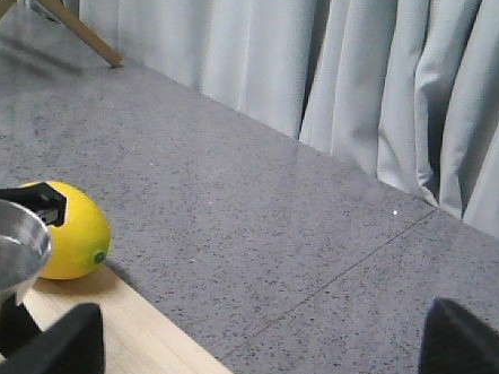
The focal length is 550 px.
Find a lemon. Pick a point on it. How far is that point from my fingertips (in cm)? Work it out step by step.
Where the fingertips would meet: pixel (276, 339), depth ≈ 11.7 cm
Lemon: pixel (81, 241), depth ≈ 36.2 cm
Forward = object depth - fingertip depth = 36.2 - 11.7 = 24.5 cm
Right of the fingertips ≈ -12.5 cm
Down from the fingertips ≈ 0.2 cm
Straight-line distance = sqrt(forward^2 + right^2 + down^2) = sqrt(24.5^2 + (-12.5)^2 + 0.2^2) = 27.5 cm
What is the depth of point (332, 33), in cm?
61.8
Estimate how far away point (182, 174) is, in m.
0.59
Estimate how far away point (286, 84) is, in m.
0.70
